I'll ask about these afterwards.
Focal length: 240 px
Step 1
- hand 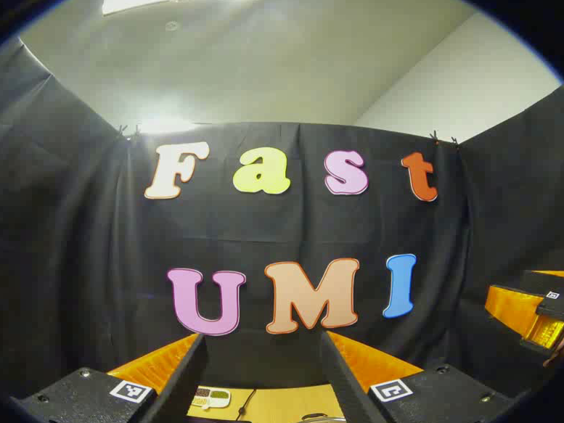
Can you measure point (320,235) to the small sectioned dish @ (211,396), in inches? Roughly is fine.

31

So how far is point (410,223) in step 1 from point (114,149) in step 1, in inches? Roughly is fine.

53

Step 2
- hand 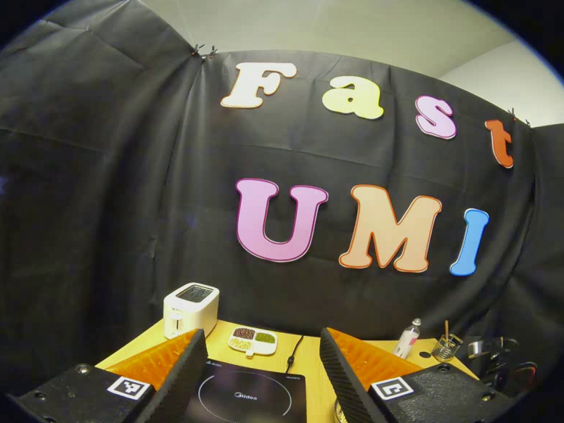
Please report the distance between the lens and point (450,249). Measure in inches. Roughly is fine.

26

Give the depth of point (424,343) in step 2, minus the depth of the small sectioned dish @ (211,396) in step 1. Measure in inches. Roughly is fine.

4

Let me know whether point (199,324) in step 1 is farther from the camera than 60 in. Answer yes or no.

No.

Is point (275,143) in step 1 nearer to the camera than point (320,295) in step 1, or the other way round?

point (320,295) in step 1

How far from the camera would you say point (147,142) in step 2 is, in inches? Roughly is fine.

27

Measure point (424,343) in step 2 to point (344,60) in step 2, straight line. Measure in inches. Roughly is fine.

53

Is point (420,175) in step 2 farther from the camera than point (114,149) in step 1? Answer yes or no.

No.

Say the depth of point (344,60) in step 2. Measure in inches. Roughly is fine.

30

